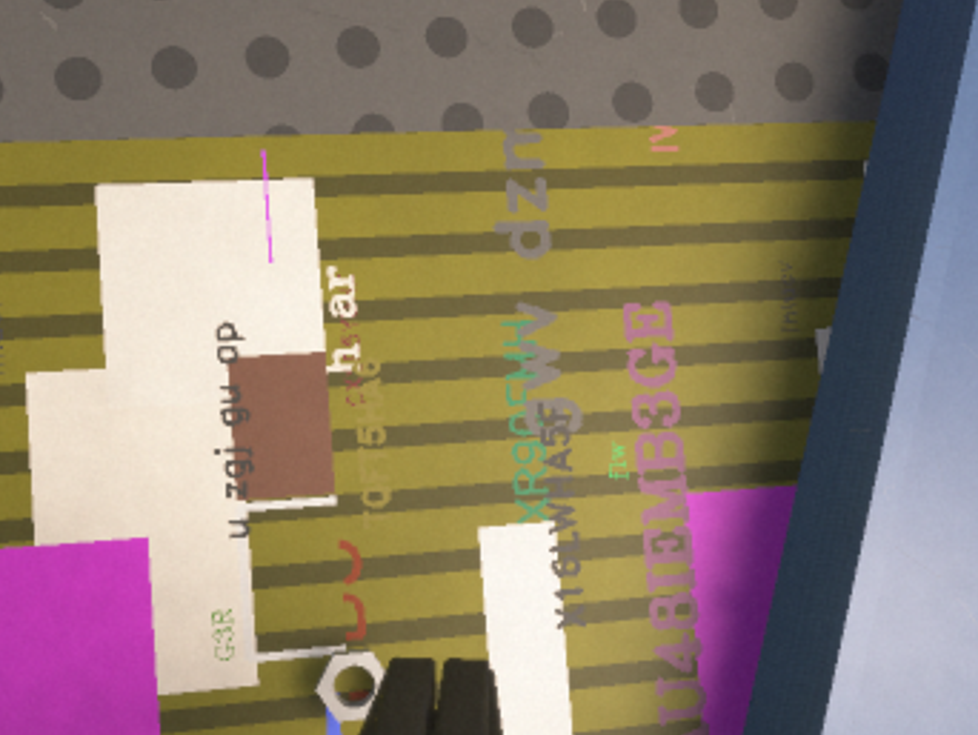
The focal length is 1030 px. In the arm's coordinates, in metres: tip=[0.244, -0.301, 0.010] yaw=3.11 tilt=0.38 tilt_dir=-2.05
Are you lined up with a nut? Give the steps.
Nut: pixel (330, 676)
Where the gripper would land: (411, 660)
Error right in the image ~ -0.016 m
Error up in the image ~ -0.003 m
Image right, in the arm's axes = (cos(yaw), sin(yaw)) = (cos(3.11), sin(3.11)) = (-1.000, 0.032)
Image up, in the arm's axes = (-sin(yaw), cos(yaw)) = (-0.032, -1.000)
Move = error right * image right + error up * image up = -0.016 * (-1.000, 0.032) + (-0.003) * (-0.032, -1.000) = (0.016, 0.002) m
Goal = tip + move = (0.244, -0.301) + (0.016, 0.002) = (0.260, -0.299) m
Length of the move = sqrt(0.016**2 + 0.002**2) = 0.016 m
Lined up (within 0.02 m)? 0.016 < 0.02, so yes
